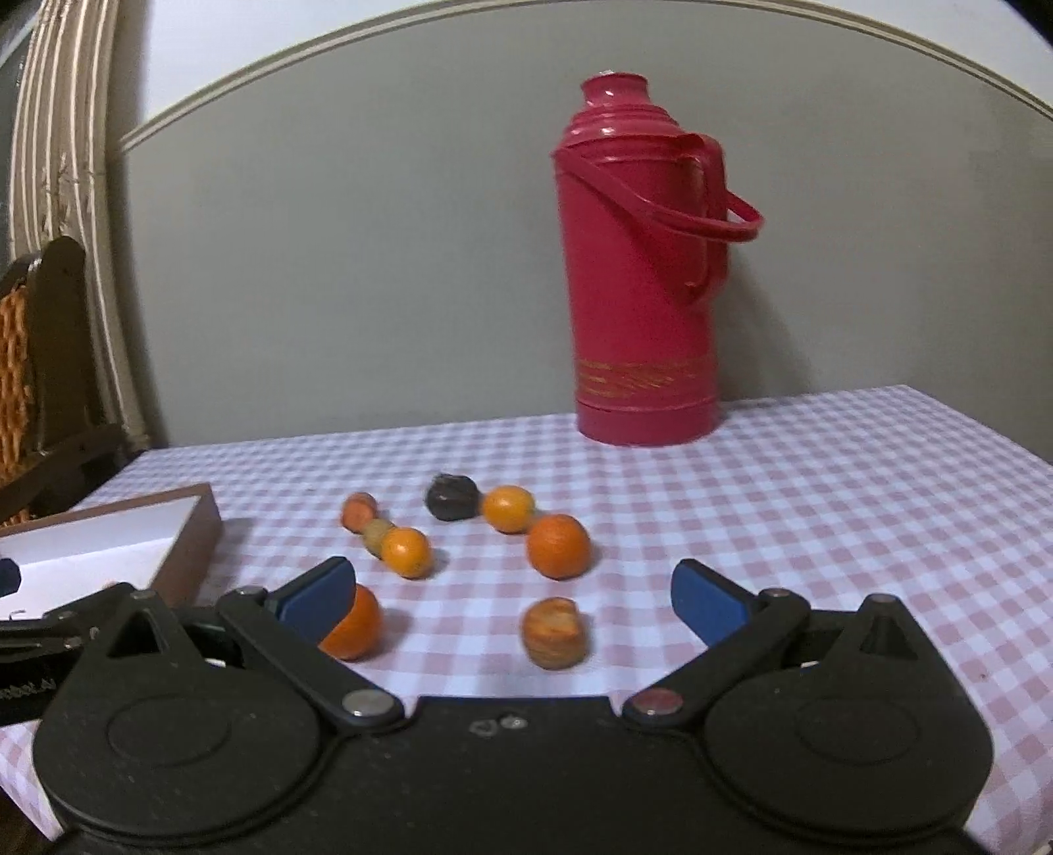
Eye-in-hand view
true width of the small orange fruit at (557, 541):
3.7 centimetres
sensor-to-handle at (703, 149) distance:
33.2 centimetres
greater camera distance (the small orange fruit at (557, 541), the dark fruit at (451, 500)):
the dark fruit
